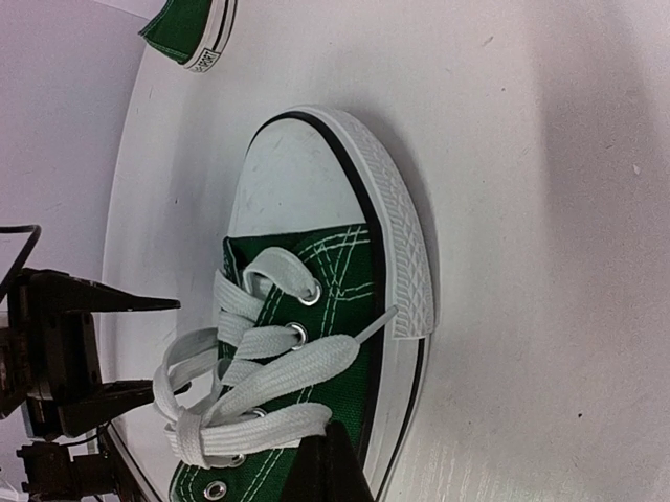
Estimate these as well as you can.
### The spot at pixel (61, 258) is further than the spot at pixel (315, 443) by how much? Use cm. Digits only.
42.4

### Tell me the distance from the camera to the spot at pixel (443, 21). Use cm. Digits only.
13.0

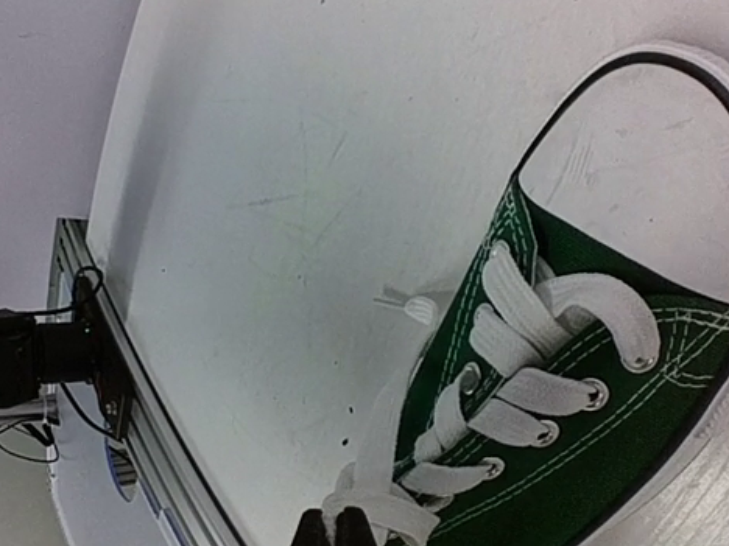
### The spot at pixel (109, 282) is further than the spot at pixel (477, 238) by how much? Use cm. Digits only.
32.6

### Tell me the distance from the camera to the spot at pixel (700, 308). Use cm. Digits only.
10.9

